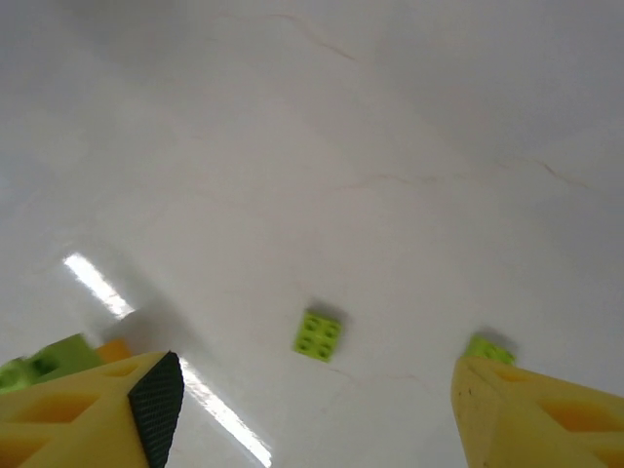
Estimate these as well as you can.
How far apart are the carrot at pixel <114, 350> and pixel <583, 434> in real space, point to point? Measure in inches. Approx. 12.4 inches
Kindly provide the distance between pixel <221, 36> and pixel <584, 247>. Measure in inches. Approx. 14.0 inches
How much distance separates the camera from pixel <109, 240>? Measure in inches. Approx. 12.5 inches
For pixel <583, 434> and pixel <52, 60>, whose distance to the camera is larger? Pixel <52, 60>
